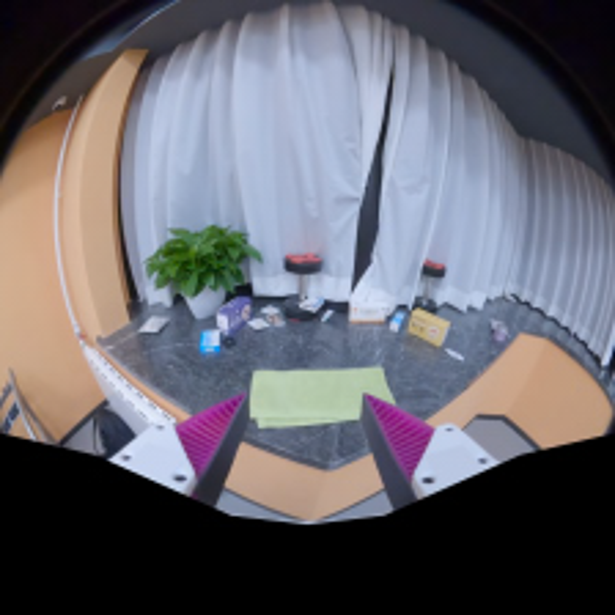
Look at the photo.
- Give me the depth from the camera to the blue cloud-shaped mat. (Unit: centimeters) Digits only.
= can't see any blue cloud-shaped mat
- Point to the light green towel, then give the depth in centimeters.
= <317, 396>, 62.5 cm
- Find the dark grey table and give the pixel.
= <166, 372>
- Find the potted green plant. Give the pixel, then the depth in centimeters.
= <204, 267>, 82.3 cm
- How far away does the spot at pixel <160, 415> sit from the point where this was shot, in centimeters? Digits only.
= 62.6
